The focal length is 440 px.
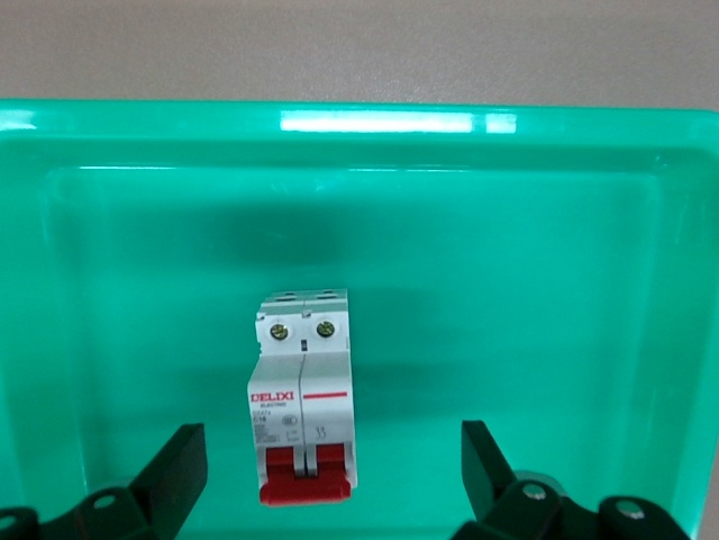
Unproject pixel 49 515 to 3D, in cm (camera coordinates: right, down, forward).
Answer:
(-15.0, 11.7, 20.7)

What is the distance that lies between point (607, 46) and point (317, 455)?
20.6cm

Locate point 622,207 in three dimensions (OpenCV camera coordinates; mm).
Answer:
(121, -30, 201)

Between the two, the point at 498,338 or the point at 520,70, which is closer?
the point at 520,70

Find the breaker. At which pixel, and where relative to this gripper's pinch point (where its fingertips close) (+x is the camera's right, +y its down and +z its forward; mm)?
(305,395), offset (-9, -17, -13)

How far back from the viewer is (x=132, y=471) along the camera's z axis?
0.23 m

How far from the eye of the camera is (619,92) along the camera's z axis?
7.52 inches

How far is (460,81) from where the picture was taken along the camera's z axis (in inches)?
7.39

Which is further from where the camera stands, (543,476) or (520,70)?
(543,476)

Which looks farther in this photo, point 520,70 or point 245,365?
point 245,365

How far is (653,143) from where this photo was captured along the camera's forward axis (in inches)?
6.50

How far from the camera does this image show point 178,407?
0.712ft

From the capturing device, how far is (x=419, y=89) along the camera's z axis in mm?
188

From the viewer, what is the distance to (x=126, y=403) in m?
0.21

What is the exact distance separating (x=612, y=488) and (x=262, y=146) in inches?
9.80

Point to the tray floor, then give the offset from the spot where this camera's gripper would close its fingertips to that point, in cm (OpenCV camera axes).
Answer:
[562,281], offset (10.7, -5.5, 4.4)

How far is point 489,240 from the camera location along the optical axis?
7.97 inches

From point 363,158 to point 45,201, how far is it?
14.2 cm

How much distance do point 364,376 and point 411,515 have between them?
8.7 centimetres
